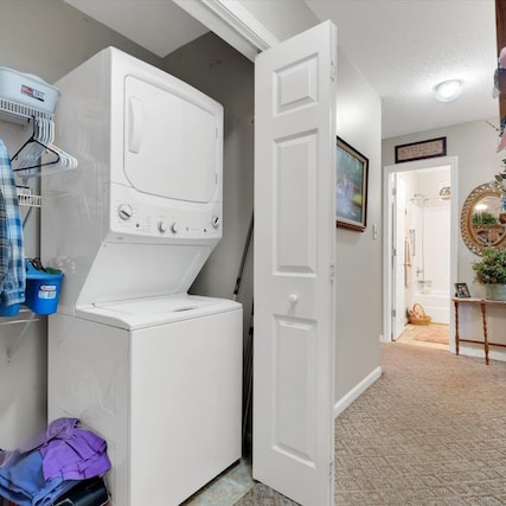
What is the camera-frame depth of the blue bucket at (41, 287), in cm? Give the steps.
Edge pixels: (39, 261), (39, 315)
Physical size across the line of sight ≈ 23.0 cm
Size in pixels = 315 − 261 = 54 px
Focal length ≈ 350 px
Distance from the camera = focal length × physical size / size in pixels = 350 × 23.0 / 54 = 149.1 cm
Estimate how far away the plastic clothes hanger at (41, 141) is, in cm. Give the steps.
Edge pixels: (38, 115), (39, 170)
Physical size across the line of sight ≈ 26.2 cm
Size in pixels = √((39 − 38)² + (170 − 115)²) = 55 px
Distance from the camera = focal length × physical size / size in pixels = 350 × 26.2 / 55 = 166.7 cm
